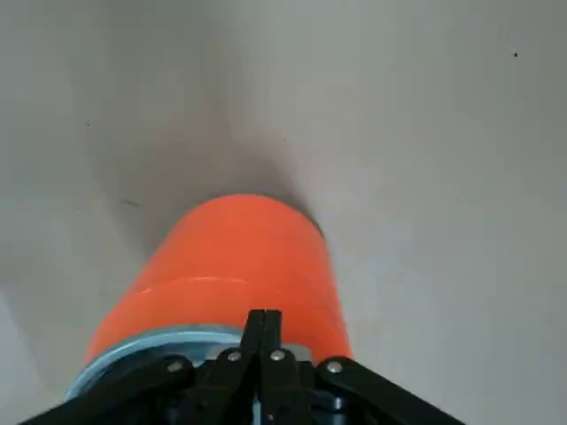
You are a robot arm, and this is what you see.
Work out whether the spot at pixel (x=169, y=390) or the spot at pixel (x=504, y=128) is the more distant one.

spot at pixel (x=504, y=128)

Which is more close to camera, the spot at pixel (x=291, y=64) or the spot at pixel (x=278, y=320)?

spot at pixel (x=278, y=320)

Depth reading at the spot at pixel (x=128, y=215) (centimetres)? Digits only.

35

